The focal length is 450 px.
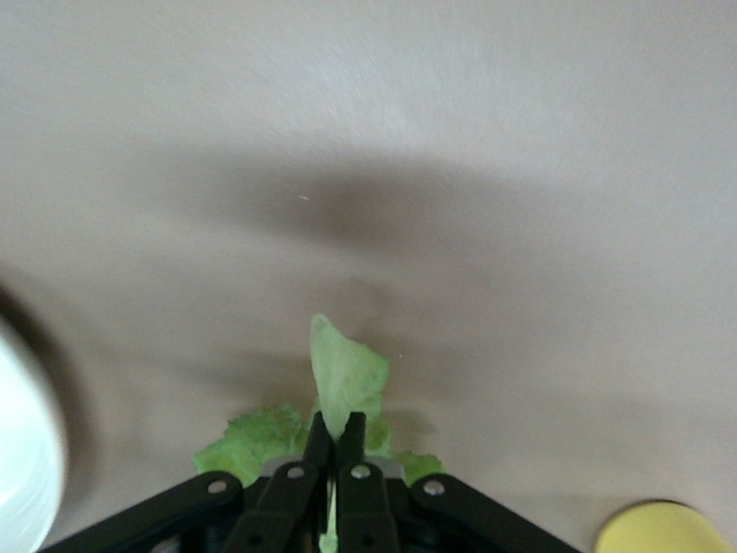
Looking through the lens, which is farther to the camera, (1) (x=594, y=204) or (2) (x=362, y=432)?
(1) (x=594, y=204)

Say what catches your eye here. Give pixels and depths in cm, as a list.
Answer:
- crinkled green lettuce leaf (346, 375): 15.8 cm

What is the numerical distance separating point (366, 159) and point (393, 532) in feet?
0.477

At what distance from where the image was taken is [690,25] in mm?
175

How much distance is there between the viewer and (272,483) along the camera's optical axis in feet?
0.372

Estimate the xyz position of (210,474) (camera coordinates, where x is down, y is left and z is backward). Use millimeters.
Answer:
(51, 42, -115)

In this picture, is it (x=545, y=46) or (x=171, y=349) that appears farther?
(x=171, y=349)

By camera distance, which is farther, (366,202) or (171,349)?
(171,349)

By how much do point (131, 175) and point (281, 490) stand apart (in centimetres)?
15.5

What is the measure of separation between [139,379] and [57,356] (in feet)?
0.139

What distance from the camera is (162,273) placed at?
0.208m

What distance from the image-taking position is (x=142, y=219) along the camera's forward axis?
201mm

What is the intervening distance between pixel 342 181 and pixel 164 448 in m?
0.170

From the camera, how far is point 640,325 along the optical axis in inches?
8.29

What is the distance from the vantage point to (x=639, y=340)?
0.698ft

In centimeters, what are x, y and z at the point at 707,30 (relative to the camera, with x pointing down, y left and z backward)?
(-9.8, -13.3, -17.5)

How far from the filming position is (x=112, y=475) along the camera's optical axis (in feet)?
0.791

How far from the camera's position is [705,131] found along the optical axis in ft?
0.609
